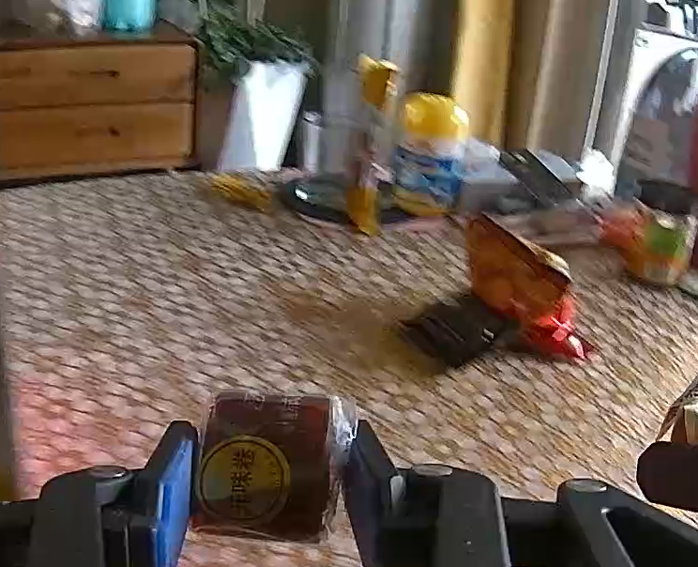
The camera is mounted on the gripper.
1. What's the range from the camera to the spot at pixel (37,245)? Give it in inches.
21 inches
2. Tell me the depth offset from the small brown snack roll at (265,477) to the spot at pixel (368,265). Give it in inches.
17 inches
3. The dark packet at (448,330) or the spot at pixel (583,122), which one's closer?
the dark packet at (448,330)
